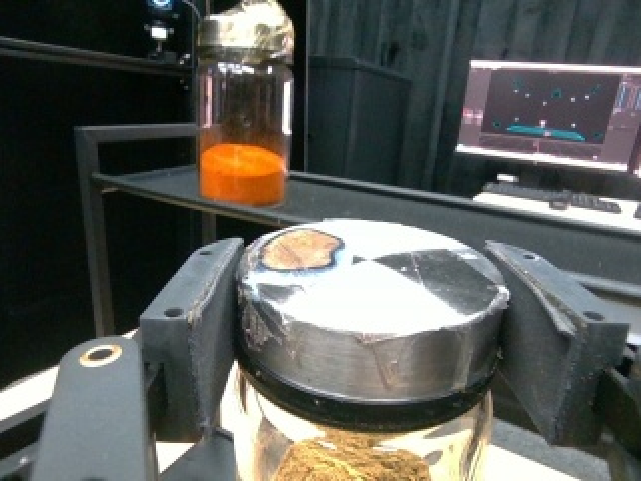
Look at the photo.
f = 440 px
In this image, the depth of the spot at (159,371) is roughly 0.2 feet.
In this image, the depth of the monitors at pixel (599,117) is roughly 5.1 feet.
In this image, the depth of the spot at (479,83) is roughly 5.7 feet.
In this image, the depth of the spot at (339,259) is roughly 0.3 feet.
